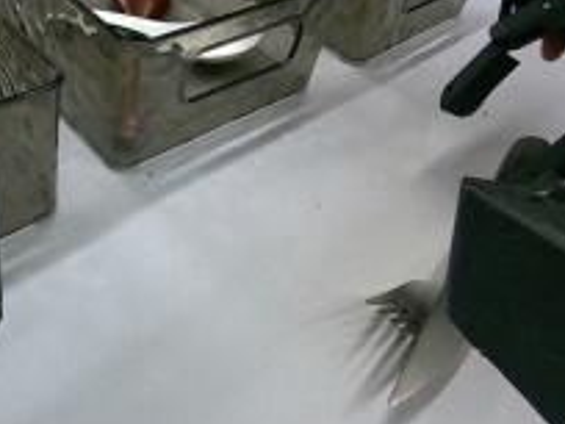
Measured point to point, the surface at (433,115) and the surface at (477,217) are 31.7 cm apart.
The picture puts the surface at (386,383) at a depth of 25.7 cm.
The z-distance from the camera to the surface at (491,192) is 9.4 cm.
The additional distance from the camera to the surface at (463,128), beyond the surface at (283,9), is 9.8 cm.
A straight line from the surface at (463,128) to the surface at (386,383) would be 19.9 cm long.
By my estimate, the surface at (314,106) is 37.3 cm from the camera.
